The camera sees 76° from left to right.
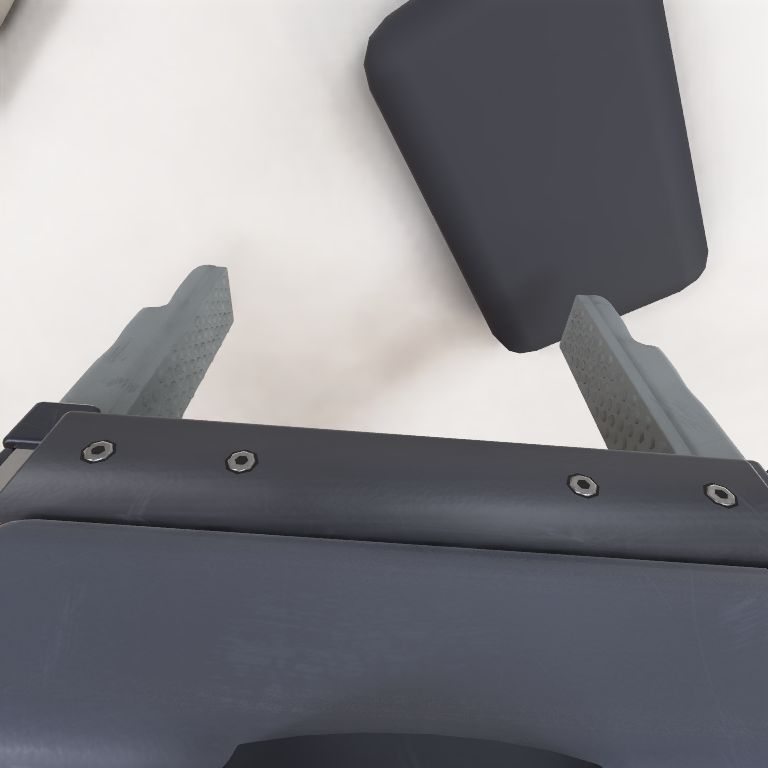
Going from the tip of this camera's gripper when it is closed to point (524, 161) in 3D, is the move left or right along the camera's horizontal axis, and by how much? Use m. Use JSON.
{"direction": "right", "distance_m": 0.042}

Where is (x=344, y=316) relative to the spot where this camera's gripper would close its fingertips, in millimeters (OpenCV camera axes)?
(-24, -8, 77)

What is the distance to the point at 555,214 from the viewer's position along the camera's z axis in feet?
0.580

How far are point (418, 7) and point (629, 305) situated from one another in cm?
13.1

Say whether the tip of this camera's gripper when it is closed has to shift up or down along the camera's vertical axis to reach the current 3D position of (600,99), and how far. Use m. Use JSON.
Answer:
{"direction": "up", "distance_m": 0.064}

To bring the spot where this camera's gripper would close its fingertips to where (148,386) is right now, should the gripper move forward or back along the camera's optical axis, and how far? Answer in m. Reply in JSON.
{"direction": "back", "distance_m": 0.055}

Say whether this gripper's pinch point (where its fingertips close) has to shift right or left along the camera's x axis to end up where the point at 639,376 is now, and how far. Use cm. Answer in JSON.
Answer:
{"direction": "right", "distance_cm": 5.8}

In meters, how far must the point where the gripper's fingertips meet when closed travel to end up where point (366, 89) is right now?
0.086

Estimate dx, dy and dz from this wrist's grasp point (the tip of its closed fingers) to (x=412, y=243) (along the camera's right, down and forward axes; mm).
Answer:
(7, -37, 54)

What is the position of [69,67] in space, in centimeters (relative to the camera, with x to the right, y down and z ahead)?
(-11.5, -11.5, 17.9)

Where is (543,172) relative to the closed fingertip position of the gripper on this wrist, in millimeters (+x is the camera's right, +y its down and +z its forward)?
(49, -47, 7)

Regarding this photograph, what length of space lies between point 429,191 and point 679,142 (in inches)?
3.31

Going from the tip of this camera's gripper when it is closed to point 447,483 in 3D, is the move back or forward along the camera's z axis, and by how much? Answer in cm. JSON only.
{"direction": "back", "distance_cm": 9.0}

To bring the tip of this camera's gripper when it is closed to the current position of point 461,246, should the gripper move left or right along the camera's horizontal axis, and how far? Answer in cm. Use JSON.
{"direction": "right", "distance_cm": 2.4}

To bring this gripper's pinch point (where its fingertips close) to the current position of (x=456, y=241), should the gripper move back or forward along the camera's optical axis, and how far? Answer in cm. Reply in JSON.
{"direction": "forward", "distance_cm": 2.7}

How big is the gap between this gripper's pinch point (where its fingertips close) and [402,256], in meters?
0.066

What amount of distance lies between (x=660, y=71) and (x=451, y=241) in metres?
0.082

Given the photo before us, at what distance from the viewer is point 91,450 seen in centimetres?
7.1

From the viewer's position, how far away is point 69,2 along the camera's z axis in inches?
6.61

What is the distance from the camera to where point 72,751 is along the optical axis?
0.143 ft
